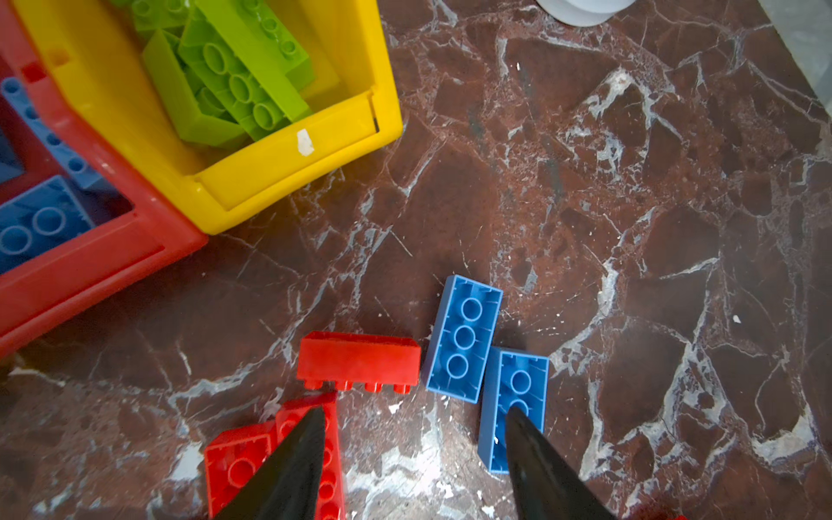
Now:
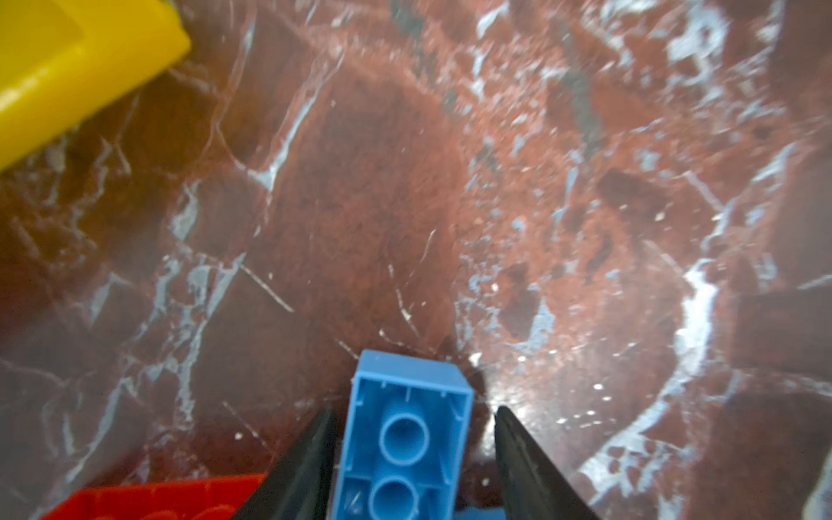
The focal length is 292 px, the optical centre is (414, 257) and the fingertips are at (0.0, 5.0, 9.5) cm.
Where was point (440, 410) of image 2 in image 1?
[486, 301]
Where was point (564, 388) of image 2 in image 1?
[541, 313]
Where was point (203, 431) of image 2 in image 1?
[363, 310]
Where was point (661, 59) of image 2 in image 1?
[592, 159]
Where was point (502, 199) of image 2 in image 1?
[515, 215]
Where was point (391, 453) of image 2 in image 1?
[465, 315]
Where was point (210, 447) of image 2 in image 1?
[365, 319]
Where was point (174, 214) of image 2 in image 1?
[362, 202]
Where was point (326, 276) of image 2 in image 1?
[429, 241]
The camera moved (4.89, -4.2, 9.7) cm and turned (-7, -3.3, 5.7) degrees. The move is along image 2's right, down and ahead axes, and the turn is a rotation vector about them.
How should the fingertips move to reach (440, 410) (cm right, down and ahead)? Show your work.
In image 1: (486, 301)
Lens distortion: small
Without the rotation = (486, 301) rotated by (7, 3.3, -5.7) degrees = (506, 257)
Parallax in y = 257 − 410 = -153 px
Pixels from centre = 257 − 257 = 0 px
Depth = (focal length × move down − pixels from centre × move ahead) / parallax = (292 × (-4.2) − 0 × 9.7) / (-153) = (-1226.4 − 0) / (-153) = -1226.4 / (-153) = 8.0 cm
Right of the camera ≈ 0.7 cm
Down from the camera ≈ 3.9 cm
Offset = (right, down, depth) − fingertips = (0.7, 3.9, 8.0) − (0.0, 5.0, 9.5) = (0.7, -1.1, -1.5) cm
Between the fingers? maybe
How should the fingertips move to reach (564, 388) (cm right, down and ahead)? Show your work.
In image 1: (541, 313)
Lens distortion: small
Without the rotation = (541, 313) rotated by (7, 3.3, -5.7) degrees = (563, 264)
Parallax in y = 264 − 388 = -124 px
Pixels from centre = 264 − 257 = 7 px
Depth = (focal length × move down − pixels from centre × move ahead) / parallax = (292 × (-4.2) − 7 × 9.7) / (-124) = (-1226.4 − 67.9) / (-124) = -1294.3 / (-124) = 10.4 cm
Right of the camera ≈ 5.3 cm
Down from the camera ≈ 4.4 cm
Offset = (right, down, depth) − fingertips = (5.3, 4.4, 10.4) − (0.0, 5.0, 9.5) = (5.3, -0.6, 0.9) cm
Between the fingers? no
